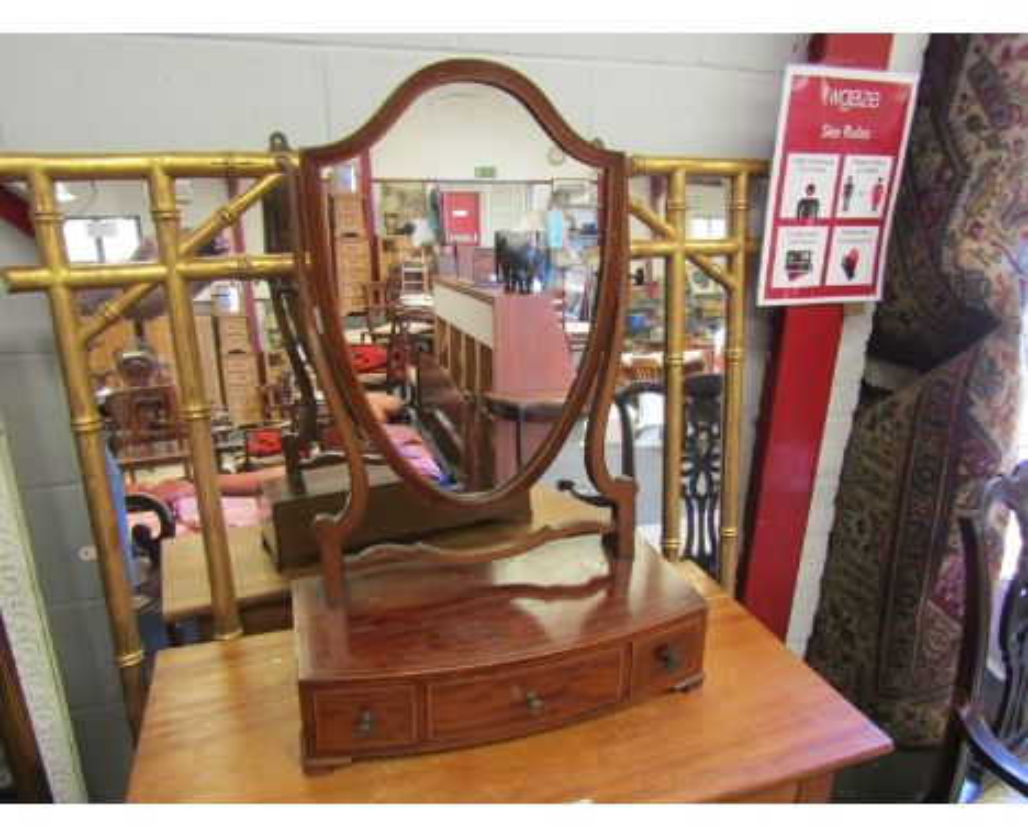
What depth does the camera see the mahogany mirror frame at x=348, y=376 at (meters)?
0.895
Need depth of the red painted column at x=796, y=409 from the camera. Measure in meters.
1.271
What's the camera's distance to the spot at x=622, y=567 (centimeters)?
99.8
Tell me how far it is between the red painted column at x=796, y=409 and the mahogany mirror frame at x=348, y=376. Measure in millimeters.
703
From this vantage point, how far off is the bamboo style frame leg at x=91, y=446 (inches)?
36.7
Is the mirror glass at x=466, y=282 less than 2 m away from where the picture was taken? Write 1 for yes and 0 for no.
1
